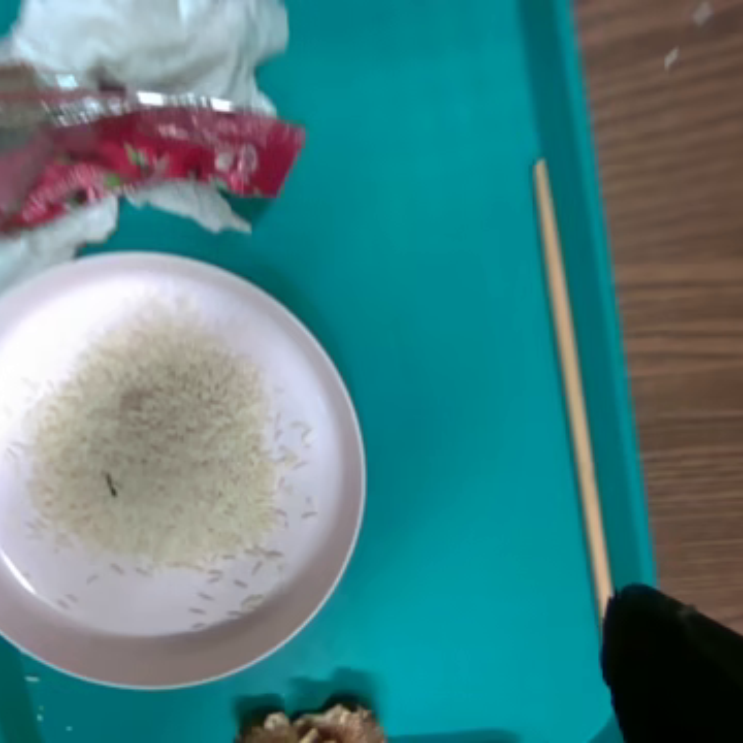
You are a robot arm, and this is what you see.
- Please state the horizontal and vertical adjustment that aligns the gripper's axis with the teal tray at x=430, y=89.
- Right by 5.9 centimeters, up by 5.6 centimeters
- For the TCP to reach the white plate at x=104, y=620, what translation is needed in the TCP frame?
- Left by 8.2 centimeters, down by 16.0 centimeters, forward by 15.1 centimeters
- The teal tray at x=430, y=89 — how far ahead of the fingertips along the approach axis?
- About 23.0 centimeters
